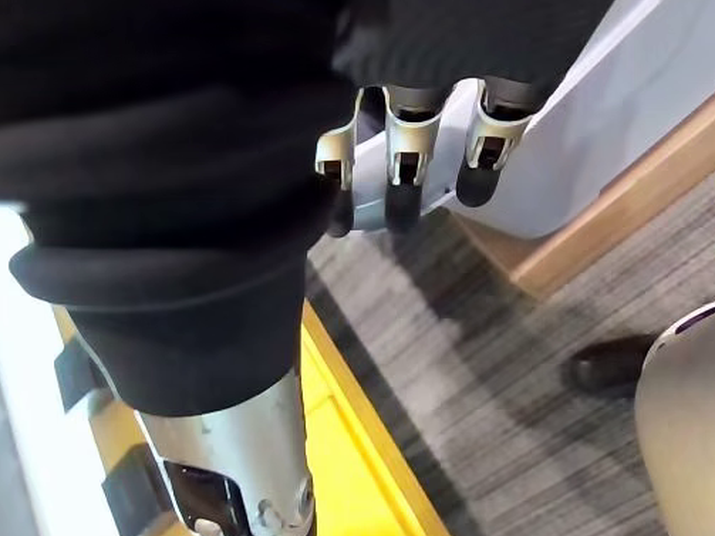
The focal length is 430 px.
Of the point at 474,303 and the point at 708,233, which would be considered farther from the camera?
the point at 474,303

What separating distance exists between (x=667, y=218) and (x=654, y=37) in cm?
34.3

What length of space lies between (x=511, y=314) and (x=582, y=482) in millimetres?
219

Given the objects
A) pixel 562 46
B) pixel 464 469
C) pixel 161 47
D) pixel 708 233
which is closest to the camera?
pixel 161 47

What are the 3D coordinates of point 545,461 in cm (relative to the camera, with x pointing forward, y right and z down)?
(53.3, 23.6, 24.4)

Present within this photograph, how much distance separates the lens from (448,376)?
611 millimetres

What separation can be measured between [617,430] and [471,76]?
563 mm

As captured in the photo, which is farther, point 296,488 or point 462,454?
point 462,454

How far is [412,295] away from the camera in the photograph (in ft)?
2.152

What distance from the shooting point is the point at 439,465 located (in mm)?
595

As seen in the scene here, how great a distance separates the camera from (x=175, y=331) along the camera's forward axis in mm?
53

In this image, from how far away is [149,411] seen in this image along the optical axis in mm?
59

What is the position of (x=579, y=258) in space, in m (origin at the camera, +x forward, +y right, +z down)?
(0.483, 0.240, -0.009)

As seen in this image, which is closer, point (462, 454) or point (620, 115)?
point (620, 115)

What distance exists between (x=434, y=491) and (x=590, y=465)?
20.6 centimetres

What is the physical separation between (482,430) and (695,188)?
377 millimetres

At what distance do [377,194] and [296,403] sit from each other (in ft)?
0.384

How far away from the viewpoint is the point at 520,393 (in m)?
0.560

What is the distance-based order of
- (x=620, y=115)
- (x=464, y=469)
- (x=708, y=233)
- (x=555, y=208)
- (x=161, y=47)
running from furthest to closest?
(x=464, y=469) > (x=708, y=233) > (x=555, y=208) > (x=620, y=115) > (x=161, y=47)

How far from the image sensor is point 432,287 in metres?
0.643

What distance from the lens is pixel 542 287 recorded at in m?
0.505

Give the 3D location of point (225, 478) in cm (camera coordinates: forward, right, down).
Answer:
(6.5, -2.1, 3.3)

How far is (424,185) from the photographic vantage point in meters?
0.164
